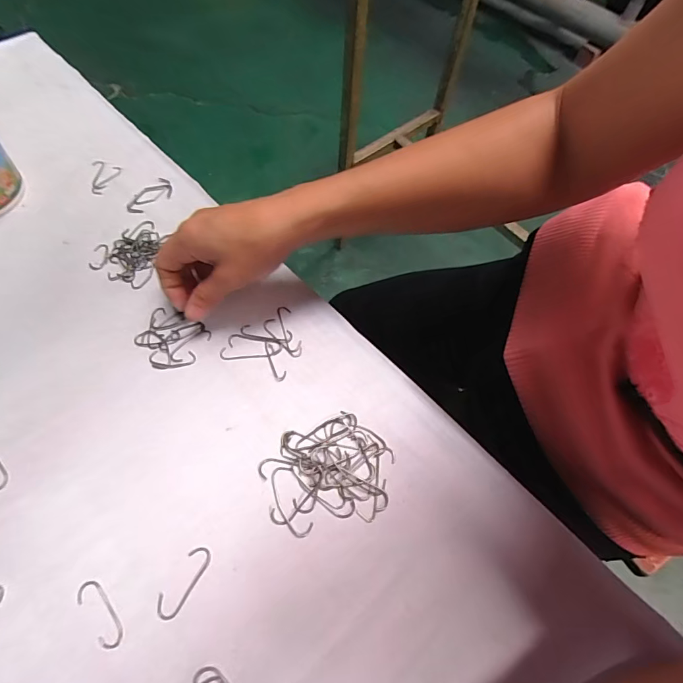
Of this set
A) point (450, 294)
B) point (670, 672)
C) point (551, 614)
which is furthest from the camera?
point (450, 294)

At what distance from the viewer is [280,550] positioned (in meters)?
0.272

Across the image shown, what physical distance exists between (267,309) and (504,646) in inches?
11.41

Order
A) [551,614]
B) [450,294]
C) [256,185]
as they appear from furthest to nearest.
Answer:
[256,185] > [450,294] > [551,614]

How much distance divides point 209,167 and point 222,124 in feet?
0.792

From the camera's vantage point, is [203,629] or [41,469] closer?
[203,629]

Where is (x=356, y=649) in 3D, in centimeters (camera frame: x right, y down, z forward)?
(0.9, 18.6, 24.8)

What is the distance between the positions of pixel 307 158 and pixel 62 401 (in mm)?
1436

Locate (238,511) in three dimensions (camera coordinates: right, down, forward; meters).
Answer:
(-0.071, 0.117, 0.282)

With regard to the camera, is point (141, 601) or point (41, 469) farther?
point (41, 469)

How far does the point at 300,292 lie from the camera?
36.2cm

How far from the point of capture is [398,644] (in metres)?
0.250

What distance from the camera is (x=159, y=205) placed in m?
0.399

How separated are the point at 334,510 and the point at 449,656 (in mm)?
109

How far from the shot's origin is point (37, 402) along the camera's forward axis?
308mm

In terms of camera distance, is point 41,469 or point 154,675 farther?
point 41,469

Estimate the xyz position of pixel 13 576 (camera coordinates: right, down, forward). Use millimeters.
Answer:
(-206, 148, 258)

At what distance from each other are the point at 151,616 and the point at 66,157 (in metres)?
0.432

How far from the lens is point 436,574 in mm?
269

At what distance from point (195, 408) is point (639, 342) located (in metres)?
0.303

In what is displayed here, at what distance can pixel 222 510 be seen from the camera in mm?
282

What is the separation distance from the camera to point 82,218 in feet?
1.281

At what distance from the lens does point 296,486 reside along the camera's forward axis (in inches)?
11.45
